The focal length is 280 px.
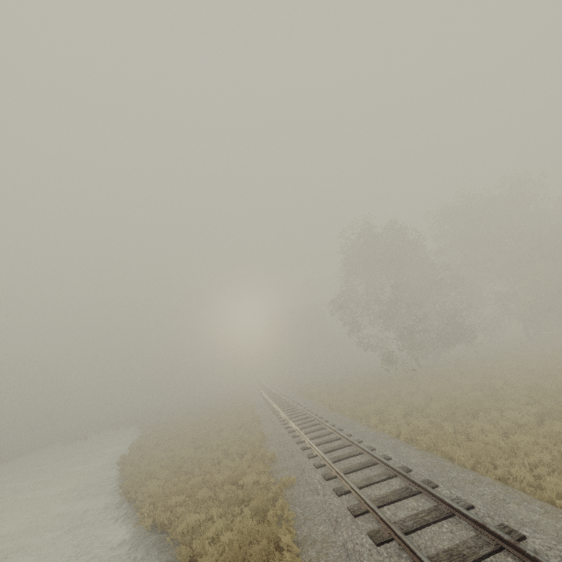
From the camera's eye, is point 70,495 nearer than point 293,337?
Yes

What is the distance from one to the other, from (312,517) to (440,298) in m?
27.6

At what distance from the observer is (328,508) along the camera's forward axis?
7.93m

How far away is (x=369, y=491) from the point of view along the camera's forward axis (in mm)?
8211

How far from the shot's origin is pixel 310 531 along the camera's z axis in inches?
285

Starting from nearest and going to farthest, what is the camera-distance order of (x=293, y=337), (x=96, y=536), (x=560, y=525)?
(x=560, y=525) < (x=96, y=536) < (x=293, y=337)

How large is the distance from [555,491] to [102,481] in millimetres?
23157

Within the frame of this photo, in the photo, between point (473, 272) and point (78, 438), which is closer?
point (473, 272)

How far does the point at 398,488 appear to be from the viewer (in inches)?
310

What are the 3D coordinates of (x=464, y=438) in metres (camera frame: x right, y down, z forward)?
(7.22, 6.22, 11.09)

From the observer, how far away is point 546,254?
29.5 meters

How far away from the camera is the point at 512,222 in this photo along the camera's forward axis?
32125mm

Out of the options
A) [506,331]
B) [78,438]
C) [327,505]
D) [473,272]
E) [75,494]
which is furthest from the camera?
[506,331]

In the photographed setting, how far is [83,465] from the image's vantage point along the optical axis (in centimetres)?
2541

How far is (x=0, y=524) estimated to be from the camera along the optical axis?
15.7 metres

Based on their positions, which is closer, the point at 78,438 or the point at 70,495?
the point at 70,495

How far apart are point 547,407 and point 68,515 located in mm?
23501

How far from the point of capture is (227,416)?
2905 centimetres
